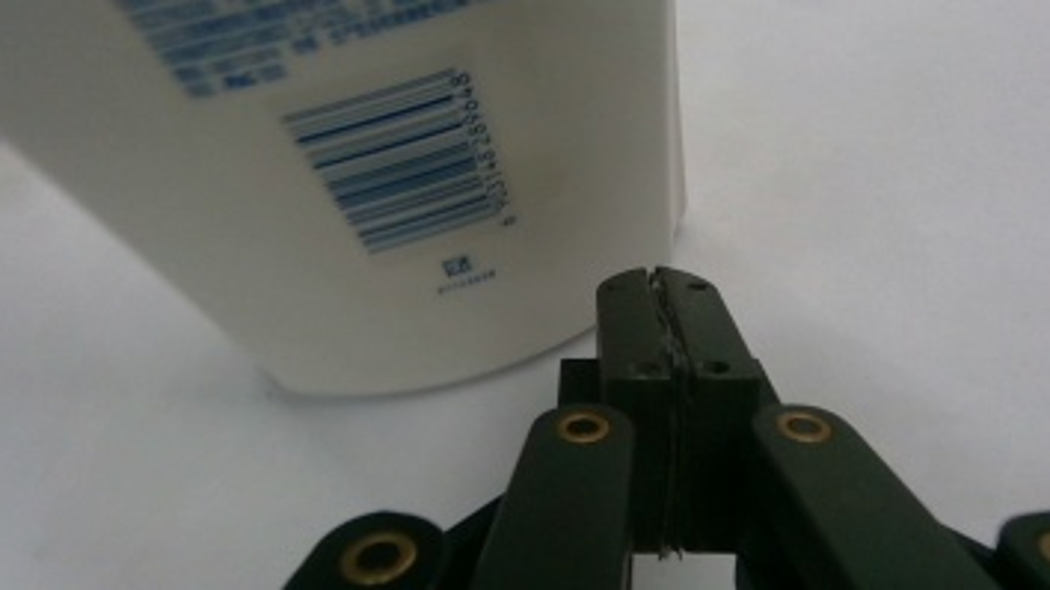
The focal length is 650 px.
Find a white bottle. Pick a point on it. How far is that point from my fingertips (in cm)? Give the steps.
Where the fingertips would meet: at (646, 321), depth ≈ 11.2 cm
White bottle: at (354, 114), depth ≈ 7.9 cm
Forward = object depth − fingertip depth = 7.9 − 11.2 = -3.3 cm
Right of the fingertips ≈ -3.8 cm
Down from the fingertips ≈ -2.7 cm
Total distance = √(forward² + right² + down²) = √((-3.3)² + (-3.8)² + (-2.7)²) = 5.7 cm
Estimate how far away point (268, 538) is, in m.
0.13
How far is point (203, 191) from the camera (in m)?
0.08
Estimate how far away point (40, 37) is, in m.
0.06
